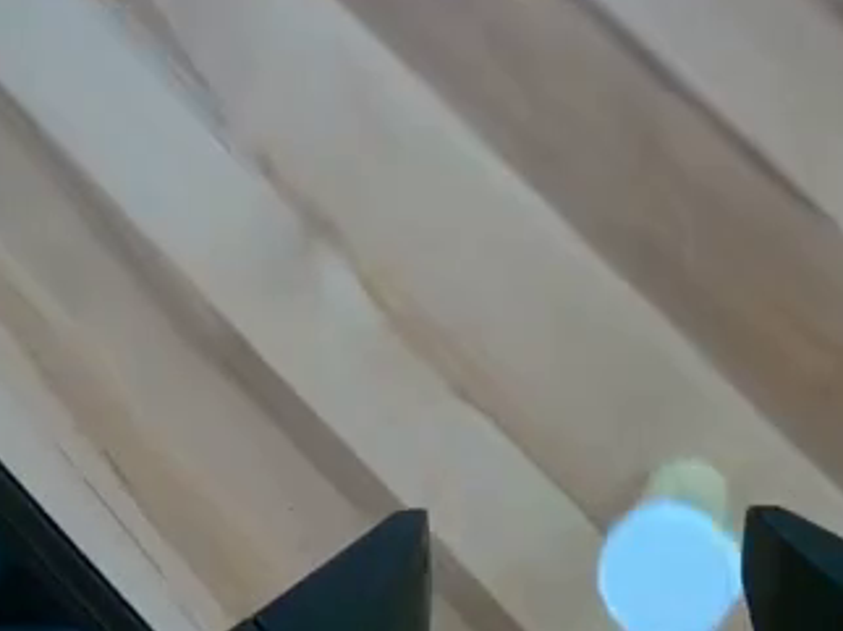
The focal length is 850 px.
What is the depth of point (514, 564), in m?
0.23
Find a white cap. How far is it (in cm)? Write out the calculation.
Position in the image: (668, 569)
Edge pixels: (608, 533), (725, 612)
Span in pixels = sqrt((725 - 608)^2 + (612 - 533)^2) = 141 px
Real span ≈ 2.7 cm
Depth = focal length * real span / span in pixels = 850 * 2.7 / 141 = 16.3 cm
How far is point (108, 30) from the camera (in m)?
0.24
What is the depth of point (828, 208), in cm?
20.0
